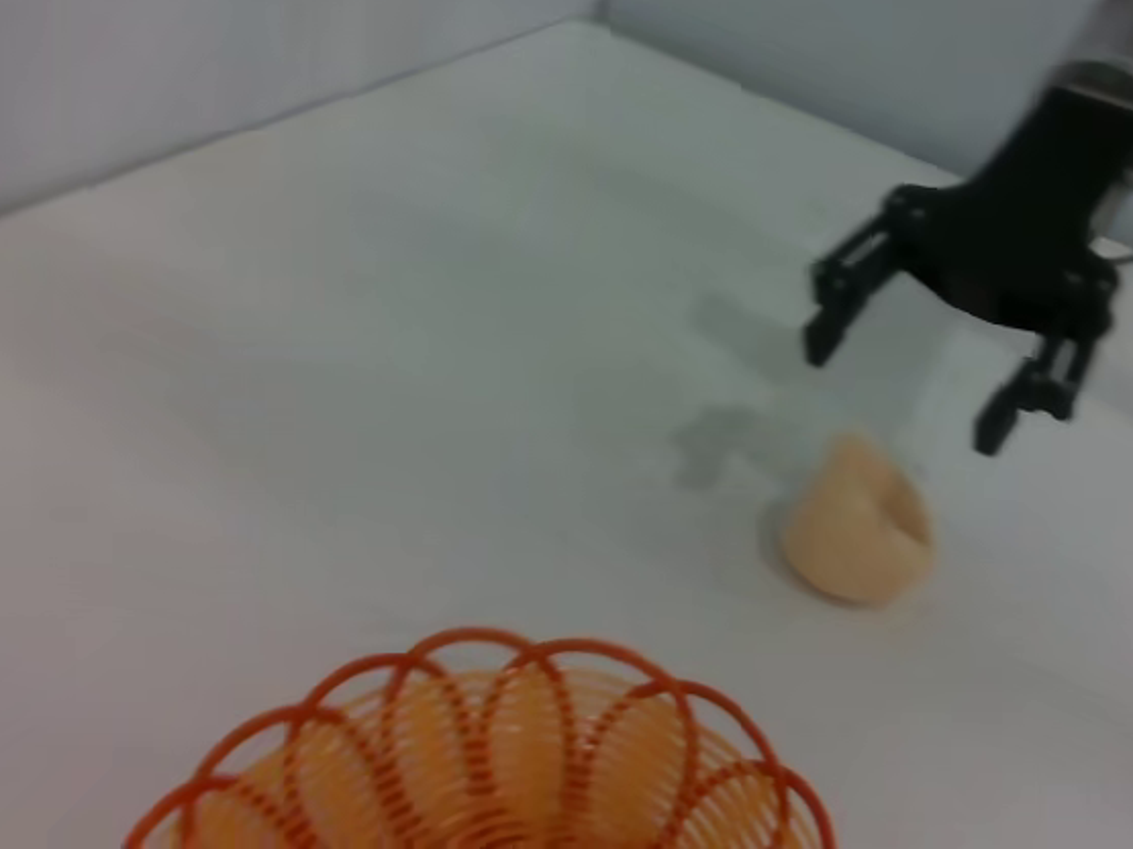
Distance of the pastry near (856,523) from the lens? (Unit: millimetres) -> Approximately 419 mm
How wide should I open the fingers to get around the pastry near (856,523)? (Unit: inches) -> Approximately 2.0 in
